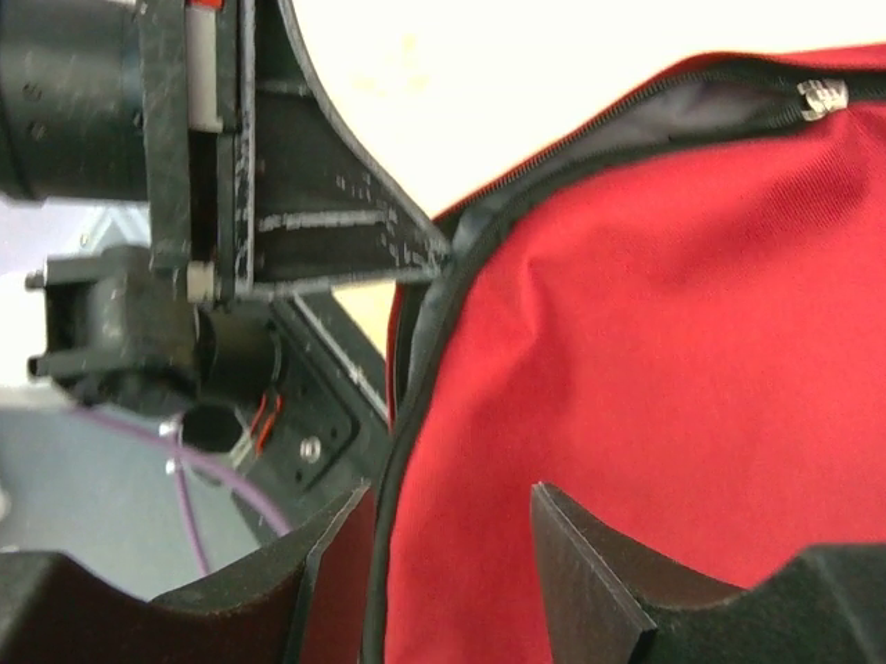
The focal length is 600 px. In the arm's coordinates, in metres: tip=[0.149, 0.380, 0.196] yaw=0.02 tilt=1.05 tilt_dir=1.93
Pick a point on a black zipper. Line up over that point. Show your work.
Black zipper: at (872, 86)
Where the gripper would land: (594, 482)
Offset right in the picture: about 0.112 m
Offset up in the picture: about 0.132 m
Picture right, in the arm's axes = (cos(yaw), sin(yaw)) = (cos(0.02), sin(0.02)) = (1.000, 0.020)
Picture up, in the arm's axes = (-sin(yaw), cos(yaw)) = (-0.020, 1.000)
Move = offset right * picture right + offset up * picture up = 0.112 * (1.000, 0.020) + 0.132 * (-0.020, 1.000) = (0.109, 0.134) m
Goal = tip + move = (0.149, 0.380) + (0.109, 0.134) = (0.258, 0.514) m
Length of the move = sqrt(0.109^2 + 0.134^2) = 0.173 m
Already lined up (within 0.02 m)? 0.173 >= 0.02, so no
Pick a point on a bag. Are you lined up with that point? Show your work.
Bag: at (717, 338)
Where the gripper would land: (594, 482)
Offset right in the picture: about 0.051 m
Offset up in the picture: about 0.054 m
Picture right, in the arm's axes = (cos(yaw), sin(yaw)) = (cos(0.02), sin(0.02)) = (1.000, 0.020)
Picture up, in the arm's axes = (-sin(yaw), cos(yaw)) = (-0.020, 1.000)
Move = offset right * picture right + offset up * picture up = 0.051 * (1.000, 0.020) + 0.054 * (-0.020, 1.000) = (0.050, 0.055) m
Goal = tip + move = (0.149, 0.380) + (0.050, 0.055) = (0.199, 0.435) m
Length of the move = sqrt(0.050^2 + 0.055^2) = 0.074 m
Lined up (within 0.02 m)? 0.074 >= 0.02, so no
